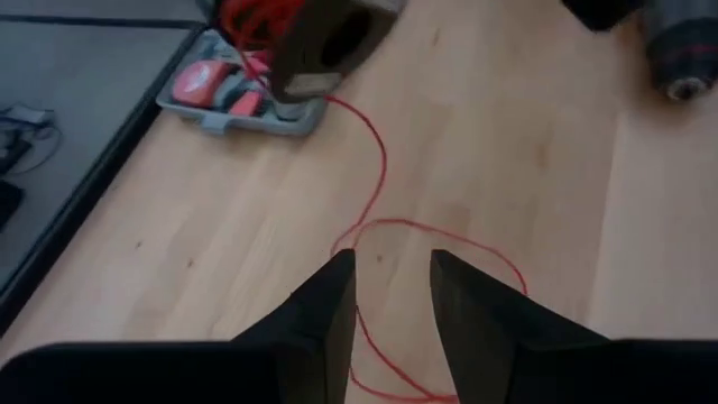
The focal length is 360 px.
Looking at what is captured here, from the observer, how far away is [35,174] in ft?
5.770

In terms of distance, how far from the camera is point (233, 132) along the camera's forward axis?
391mm

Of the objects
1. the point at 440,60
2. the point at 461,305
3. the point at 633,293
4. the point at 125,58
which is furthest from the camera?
the point at 125,58

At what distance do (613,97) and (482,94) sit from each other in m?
0.102

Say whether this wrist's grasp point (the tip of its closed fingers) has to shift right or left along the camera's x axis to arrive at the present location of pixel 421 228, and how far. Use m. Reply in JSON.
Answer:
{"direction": "right", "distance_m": 0.037}

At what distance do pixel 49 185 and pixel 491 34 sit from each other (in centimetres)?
208.0

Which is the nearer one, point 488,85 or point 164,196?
point 488,85

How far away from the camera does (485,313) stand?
6.9cm

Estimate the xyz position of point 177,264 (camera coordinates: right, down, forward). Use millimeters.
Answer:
(-169, 54, 332)

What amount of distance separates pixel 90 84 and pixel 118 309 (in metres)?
2.249

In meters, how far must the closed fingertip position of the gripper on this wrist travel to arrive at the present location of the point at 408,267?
0.170

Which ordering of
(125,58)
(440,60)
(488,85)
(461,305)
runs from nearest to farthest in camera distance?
(461,305)
(488,85)
(440,60)
(125,58)

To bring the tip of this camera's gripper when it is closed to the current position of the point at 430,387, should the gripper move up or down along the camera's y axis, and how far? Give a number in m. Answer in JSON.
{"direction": "down", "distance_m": 0.100}

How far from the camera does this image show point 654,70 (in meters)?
0.274

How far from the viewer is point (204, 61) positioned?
0.419m

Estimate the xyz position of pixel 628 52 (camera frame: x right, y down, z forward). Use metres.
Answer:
(0.230, -0.131, 0.308)

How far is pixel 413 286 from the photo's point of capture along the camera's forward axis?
26.8cm

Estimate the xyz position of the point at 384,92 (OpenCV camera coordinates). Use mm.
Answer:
(23, -112, 361)

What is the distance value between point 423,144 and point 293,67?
0.212 m

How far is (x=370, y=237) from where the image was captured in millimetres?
294

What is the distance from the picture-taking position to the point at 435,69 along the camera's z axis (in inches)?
14.04

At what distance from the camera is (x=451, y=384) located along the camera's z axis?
0.763 ft

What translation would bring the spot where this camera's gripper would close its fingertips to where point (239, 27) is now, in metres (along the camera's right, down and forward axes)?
(-0.050, -0.077, 0.008)

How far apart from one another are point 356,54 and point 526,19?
30.3 centimetres

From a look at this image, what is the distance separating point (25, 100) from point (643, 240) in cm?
291.9

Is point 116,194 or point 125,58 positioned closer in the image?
point 116,194

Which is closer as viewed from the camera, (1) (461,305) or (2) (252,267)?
(1) (461,305)
